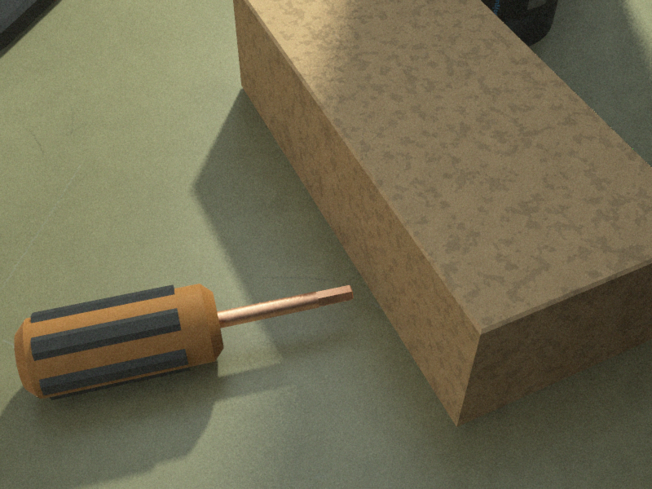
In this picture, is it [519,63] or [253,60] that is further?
[253,60]

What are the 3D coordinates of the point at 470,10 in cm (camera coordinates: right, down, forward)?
(4.6, -7.5, 26.4)

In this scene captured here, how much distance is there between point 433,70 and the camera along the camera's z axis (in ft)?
0.801

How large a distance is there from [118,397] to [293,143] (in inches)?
3.88

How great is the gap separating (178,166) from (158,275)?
0.154 feet

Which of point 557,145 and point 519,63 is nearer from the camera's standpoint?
point 557,145

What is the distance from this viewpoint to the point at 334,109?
0.233m

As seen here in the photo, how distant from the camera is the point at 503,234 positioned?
20.3 centimetres

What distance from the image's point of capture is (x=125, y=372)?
0.215m

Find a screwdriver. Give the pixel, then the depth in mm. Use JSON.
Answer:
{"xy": [136, 337], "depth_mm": 213}

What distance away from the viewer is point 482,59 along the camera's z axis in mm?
247

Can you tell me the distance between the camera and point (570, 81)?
1.022ft

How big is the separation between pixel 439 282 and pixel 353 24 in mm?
101

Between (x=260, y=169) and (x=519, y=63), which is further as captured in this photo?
(x=260, y=169)

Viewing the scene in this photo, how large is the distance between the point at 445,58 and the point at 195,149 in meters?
0.093

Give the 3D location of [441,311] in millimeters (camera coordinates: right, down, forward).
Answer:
(28, 16, 202)

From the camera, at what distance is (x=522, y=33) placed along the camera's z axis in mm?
318

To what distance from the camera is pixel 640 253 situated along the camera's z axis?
200mm
